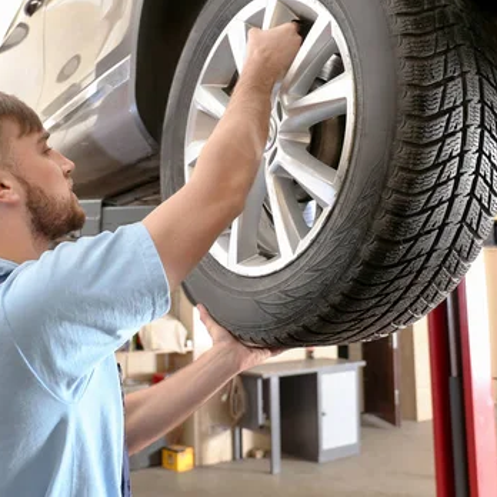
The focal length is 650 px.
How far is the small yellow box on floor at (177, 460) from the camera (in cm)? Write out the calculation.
Edges: (161, 458), (194, 458)
Actual size ≈ 25.8 cm
Size in pixels = 194 − 161 = 33 px
Distance = focal length × actual size / size in pixels = 650 × 25.8 / 33 = 508.2 cm
